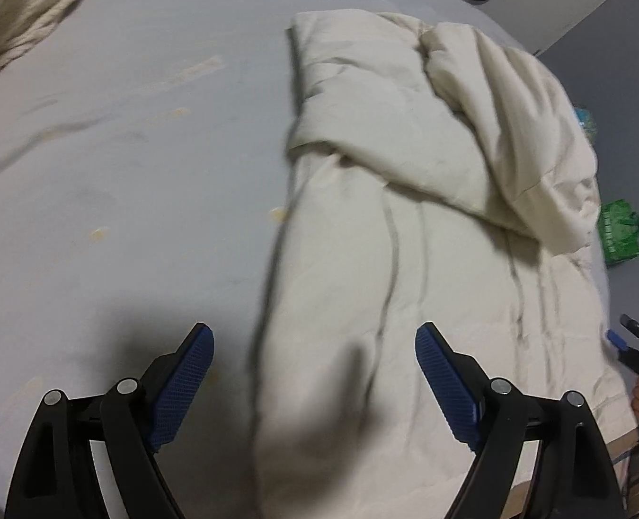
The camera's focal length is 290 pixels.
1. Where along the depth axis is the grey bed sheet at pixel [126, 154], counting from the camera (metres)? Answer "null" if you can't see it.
0.147
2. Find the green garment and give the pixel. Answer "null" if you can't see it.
null
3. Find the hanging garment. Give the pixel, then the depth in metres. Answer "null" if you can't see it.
null
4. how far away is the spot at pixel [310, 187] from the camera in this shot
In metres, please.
0.162
